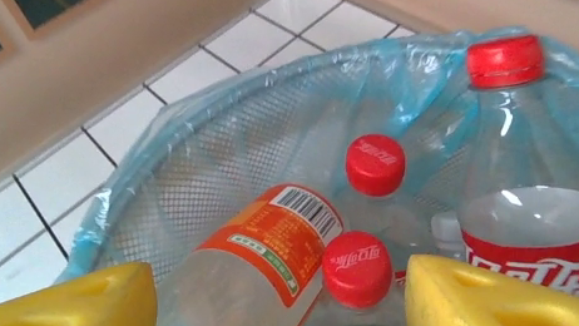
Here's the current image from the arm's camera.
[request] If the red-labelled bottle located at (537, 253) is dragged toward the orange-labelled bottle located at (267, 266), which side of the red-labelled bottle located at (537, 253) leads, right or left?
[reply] left
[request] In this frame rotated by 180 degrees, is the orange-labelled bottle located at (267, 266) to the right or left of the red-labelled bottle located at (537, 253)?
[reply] right
